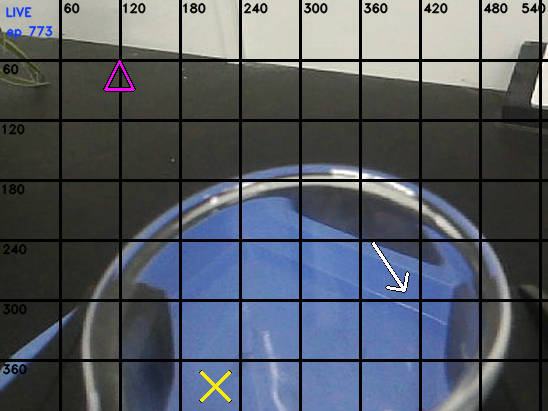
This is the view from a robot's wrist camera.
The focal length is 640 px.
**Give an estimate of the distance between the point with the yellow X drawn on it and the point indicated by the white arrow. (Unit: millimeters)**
38mm.

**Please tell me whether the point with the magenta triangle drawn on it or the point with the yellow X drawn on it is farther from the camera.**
The point with the magenta triangle drawn on it.

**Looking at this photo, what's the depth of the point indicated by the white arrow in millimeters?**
119mm.

